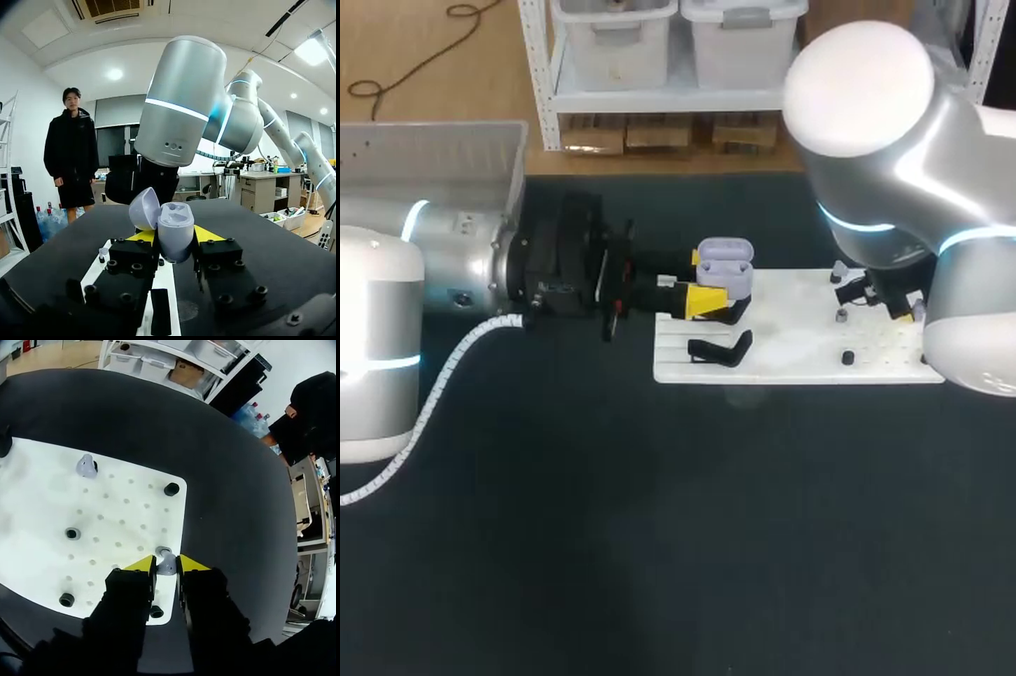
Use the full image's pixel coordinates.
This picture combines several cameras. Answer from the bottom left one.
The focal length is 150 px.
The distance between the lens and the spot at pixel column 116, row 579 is 7.5cm.
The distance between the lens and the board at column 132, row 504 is 13.2cm.
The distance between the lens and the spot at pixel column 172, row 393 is 20.2cm.
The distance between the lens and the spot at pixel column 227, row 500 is 18.9cm.
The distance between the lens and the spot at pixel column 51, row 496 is 10.2cm.
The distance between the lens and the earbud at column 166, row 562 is 9.5cm.
